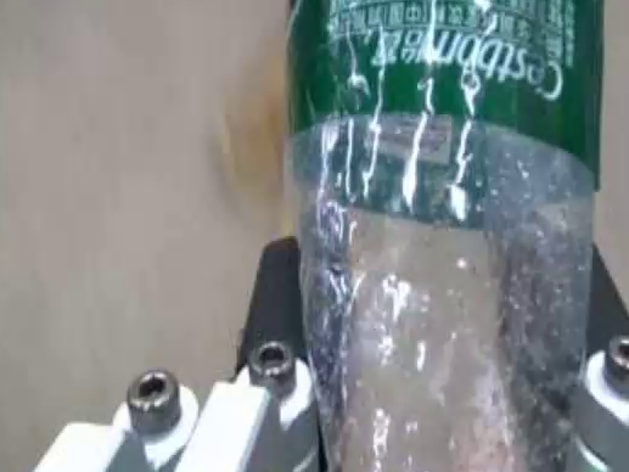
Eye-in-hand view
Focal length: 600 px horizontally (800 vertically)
How far from the camera would you say the point at (159, 134) is? 76.1 centimetres
Let me know the depth of the point at (21, 156). 74.6 centimetres
How far is the point at (118, 119) from me, looking through this camera? 78.6 centimetres
Quick sanity check: the point at (0, 333) more than 100 centimetres out from the camera? Write 1 for yes and 0 for no. 0
Where along the depth axis is the point at (5, 37), counting from the camera? 93.5 centimetres
Which of the two, the point at (48, 40) or the point at (89, 319), is further from the camera? the point at (48, 40)
